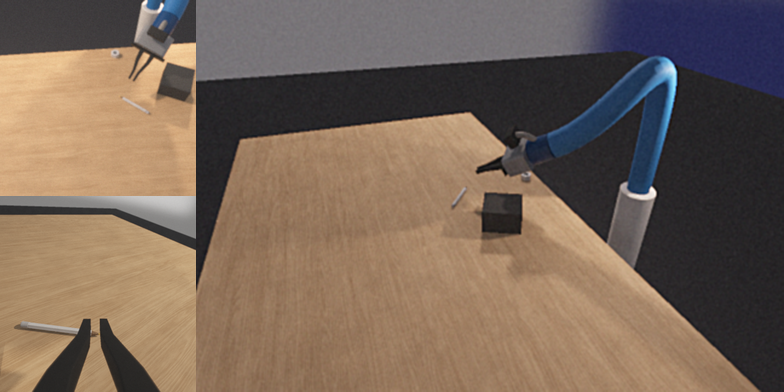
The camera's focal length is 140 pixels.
the point at (12,240) or the pencil at (53,327) in front ... the pencil at (53,327)
measured depth of the point at (93,356) ... 6.7 inches
sensor-to-point at (26,253) distance ... 13.1 inches
Euclidean the point at (12,240)–the pencil at (53,327) ... 12.2 inches
larger camera distance the point at (83,241) or the point at (126,291) ... the point at (83,241)
the point at (26,253) / the point at (149,262) distance ... 12.4 inches
the point at (110,226) distance from the point at (126,291) ... 17.8 inches
